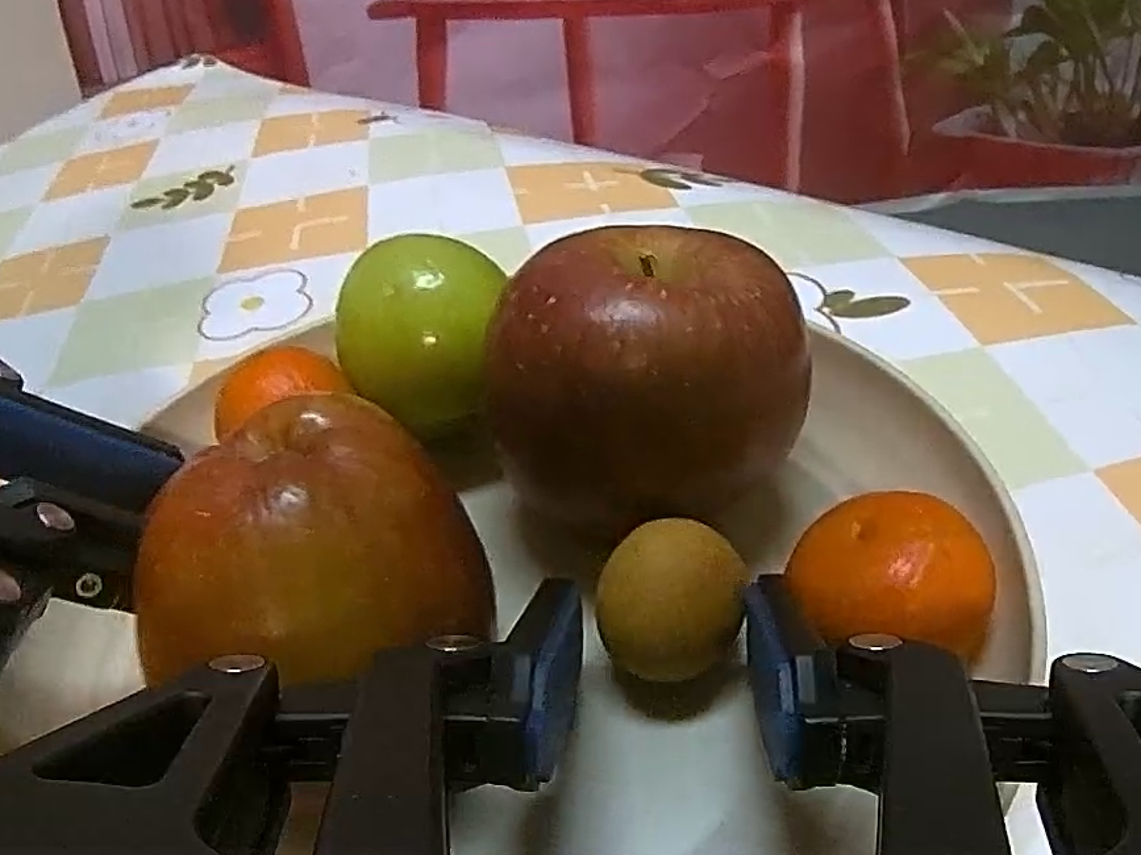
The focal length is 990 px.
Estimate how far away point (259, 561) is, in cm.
12.8
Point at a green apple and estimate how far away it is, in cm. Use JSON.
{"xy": [420, 295], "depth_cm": 20.7}
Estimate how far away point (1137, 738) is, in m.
0.07
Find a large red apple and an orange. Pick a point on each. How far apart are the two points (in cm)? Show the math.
Large red apple: pixel (646, 359), depth: about 17.0 cm
Orange: pixel (895, 562), depth: about 15.4 cm
Difference across the image: about 5.2 cm
Depth difference = 17.0 - 15.4 = 1.6 cm
Straight-line distance = sqrt(difference across the image^2 + depth difference^2) = sqrt(5.2^2 + 1.6^2) = 5.4 cm
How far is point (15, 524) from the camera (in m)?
0.13
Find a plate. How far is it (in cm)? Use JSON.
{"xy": [661, 781], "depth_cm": 15.5}
